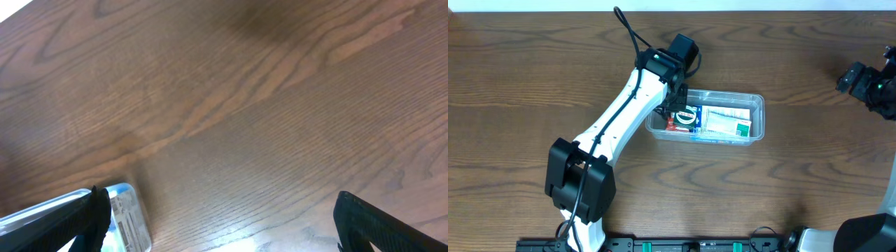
Estimate the camera's range to the container seen at <129, 213>. Give it in centimetres. Answer in JSON.
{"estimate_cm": 32.4}

camera to point <94, 14> distance pls
Give it in centimetres. Answer in JSON.
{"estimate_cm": 37.7}

How far are point <317, 237> and the container seen at <129, 213> from each other in centimetres? Answer in JSON.
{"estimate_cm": 26.0}

How much distance separates the camera from point <321, 169> in centimetres? Answer in JSON.
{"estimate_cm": 29.9}

How far is it from point <94, 14> over to point <228, 111> in centimetres? Answer in JSON.
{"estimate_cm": 28.3}

Depth reading at point <409, 191> in centimetres? Answer in JSON.
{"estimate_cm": 27.8}

